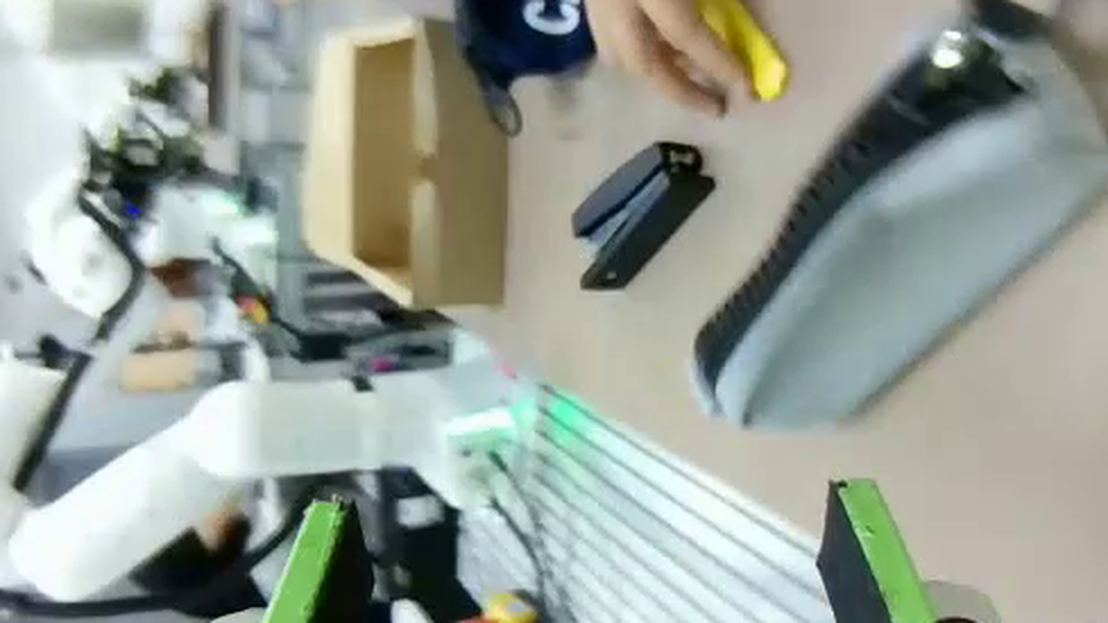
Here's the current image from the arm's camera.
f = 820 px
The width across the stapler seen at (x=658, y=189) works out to 0.05 m.
